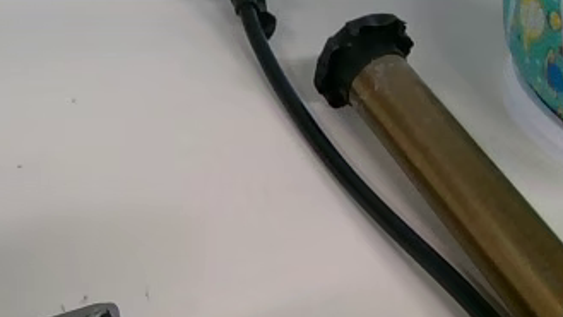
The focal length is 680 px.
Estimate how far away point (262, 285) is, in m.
0.21
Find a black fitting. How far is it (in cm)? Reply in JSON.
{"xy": [365, 40], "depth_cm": 26.5}
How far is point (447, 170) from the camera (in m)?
0.23
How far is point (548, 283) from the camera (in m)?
0.21
